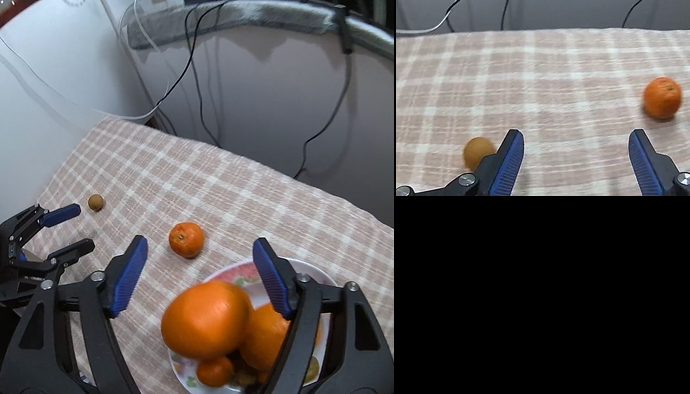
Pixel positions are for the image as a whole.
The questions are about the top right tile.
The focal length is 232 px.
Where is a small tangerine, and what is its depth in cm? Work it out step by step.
Position in the image: (662, 97)
Edge pixels: (660, 121), (664, 76)
Size in pixels = √((664 − 660)² + (121 − 76)²) = 45 px
Physical size ≈ 4.1 cm
Distance = focal length × physical size / size in pixels = 232 × 4.1 / 45 = 21.1 cm
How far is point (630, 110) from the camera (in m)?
0.215
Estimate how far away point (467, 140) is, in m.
0.170
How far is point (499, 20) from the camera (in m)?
0.436
